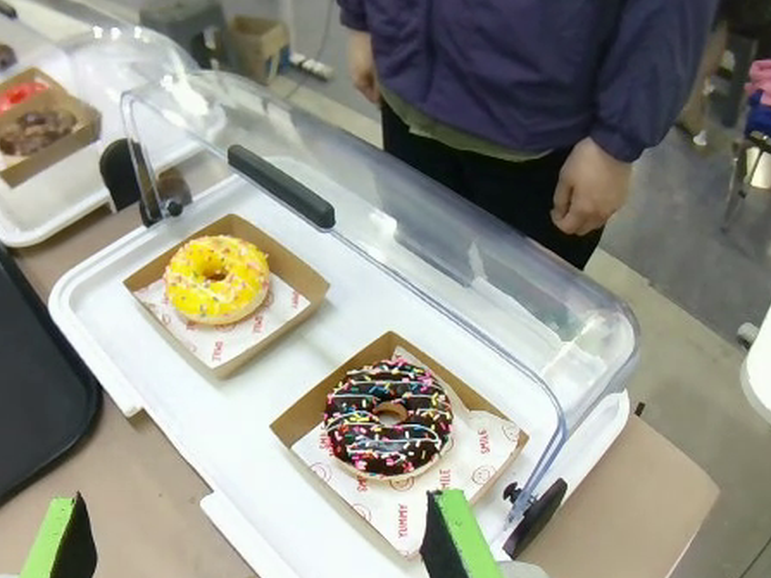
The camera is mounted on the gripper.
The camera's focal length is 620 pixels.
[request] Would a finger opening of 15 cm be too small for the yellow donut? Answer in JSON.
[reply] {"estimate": false}
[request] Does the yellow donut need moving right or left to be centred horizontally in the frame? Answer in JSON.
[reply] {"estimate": "right"}
